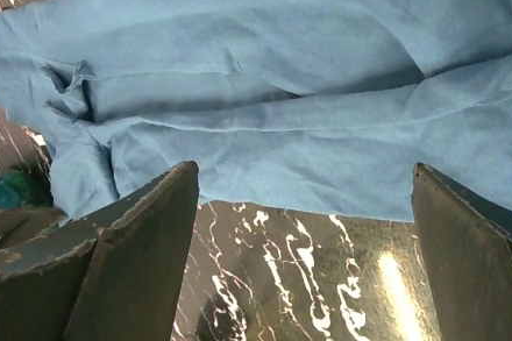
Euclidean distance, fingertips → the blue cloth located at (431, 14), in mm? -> 85 mm.
